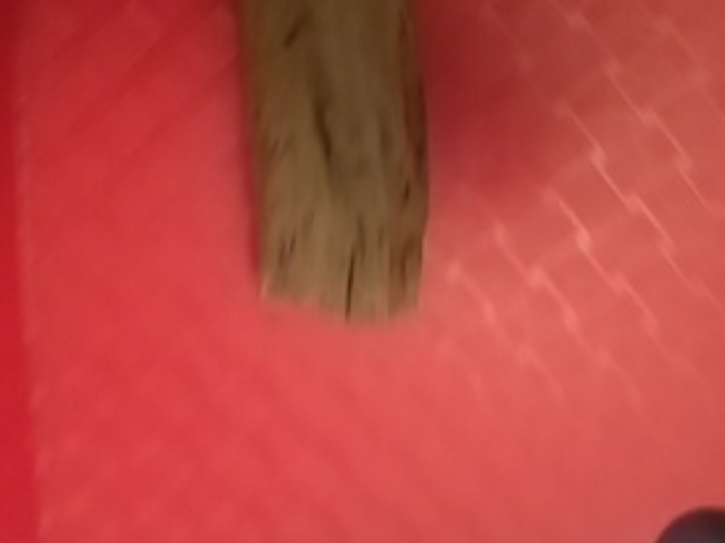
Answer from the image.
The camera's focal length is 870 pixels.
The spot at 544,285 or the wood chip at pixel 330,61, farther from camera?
the spot at 544,285
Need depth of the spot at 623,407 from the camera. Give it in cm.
~14.4 cm
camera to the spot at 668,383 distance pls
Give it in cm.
~14.3 cm
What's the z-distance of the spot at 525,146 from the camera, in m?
~0.129 m
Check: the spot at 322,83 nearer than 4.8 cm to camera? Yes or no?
no
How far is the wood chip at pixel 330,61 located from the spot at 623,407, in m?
~0.074 m
